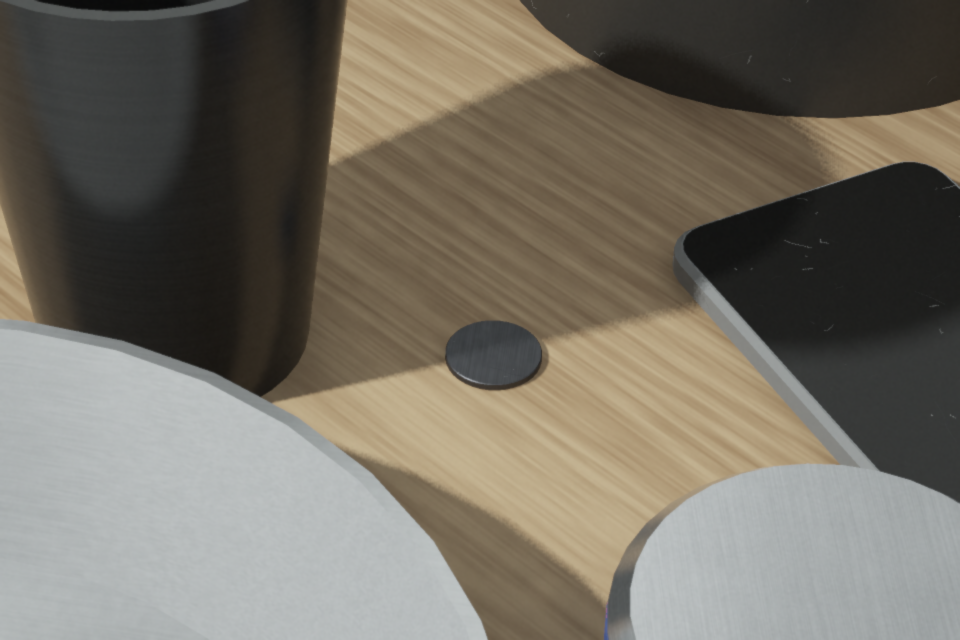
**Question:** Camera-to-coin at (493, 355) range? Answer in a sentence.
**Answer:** It's roughly 53.6 centimetres from the lens.

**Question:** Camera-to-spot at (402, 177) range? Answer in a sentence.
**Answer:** It's roughly 58.8 centimetres from the lens.

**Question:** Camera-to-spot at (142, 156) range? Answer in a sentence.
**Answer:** It's roughly 46.2 centimetres from the lens.

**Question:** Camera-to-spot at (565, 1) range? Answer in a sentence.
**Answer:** It's roughly 62.4 centimetres from the lens.

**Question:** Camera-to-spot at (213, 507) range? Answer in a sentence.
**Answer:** It's roughly 46.6 centimetres from the lens.

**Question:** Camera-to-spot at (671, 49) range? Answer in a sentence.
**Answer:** It's roughly 60.7 centimetres from the lens.

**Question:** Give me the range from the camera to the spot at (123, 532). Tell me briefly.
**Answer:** Somewhere near 47.6 centimetres.

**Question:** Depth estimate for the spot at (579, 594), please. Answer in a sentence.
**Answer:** The camera is 48.5 centimetres from the spot at (579, 594).

